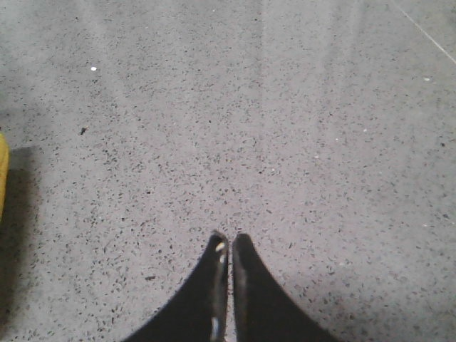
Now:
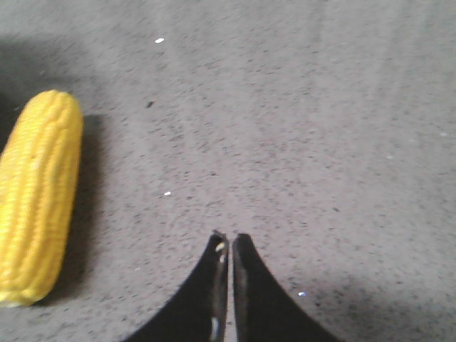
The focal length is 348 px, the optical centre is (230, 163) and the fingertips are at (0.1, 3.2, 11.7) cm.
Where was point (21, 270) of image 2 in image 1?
out of view
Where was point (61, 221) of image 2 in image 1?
out of view
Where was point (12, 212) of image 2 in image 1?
out of view
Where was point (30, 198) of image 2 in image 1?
out of view
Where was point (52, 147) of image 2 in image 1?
out of view
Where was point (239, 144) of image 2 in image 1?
[174, 160]
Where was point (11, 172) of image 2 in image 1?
out of view
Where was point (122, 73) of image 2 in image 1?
[55, 103]
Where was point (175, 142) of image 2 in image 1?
[109, 165]
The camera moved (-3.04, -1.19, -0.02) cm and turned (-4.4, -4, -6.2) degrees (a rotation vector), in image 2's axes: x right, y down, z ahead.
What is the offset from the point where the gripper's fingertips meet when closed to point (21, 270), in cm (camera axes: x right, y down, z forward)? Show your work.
Match in image 1: out of view, so can't triangulate
Estimated depth ≈ 18.6 cm
Right of the camera = (x - centre x) · depth / focal length = (21 - 230) · 18.6 / 348 = -11.2 cm
Down from the camera = (y - centre y) · depth / focal length = (270 - 163) · 18.6 / 348 = 5.7 cm
Offset = (right, down, depth) - fingertips = (-11.2, 5.7, 18.6) - (0.1, 3.2, 11.7) = (-11.3, 2.5, 6.9) cm
Between the fingers? no
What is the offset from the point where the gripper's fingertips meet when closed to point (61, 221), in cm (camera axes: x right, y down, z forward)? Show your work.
Match in image 1: out of view, so can't triangulate
Estimated depth ≈ 21.5 cm
Right of the camera ≈ -10.3 cm
Down from the camera ≈ 3.5 cm
Offset = (right, down, depth) - fingertips = (-10.3, 3.5, 21.5) - (0.1, 3.2, 11.7) = (-10.4, 0.3, 9.8) cm
Between the fingers? no
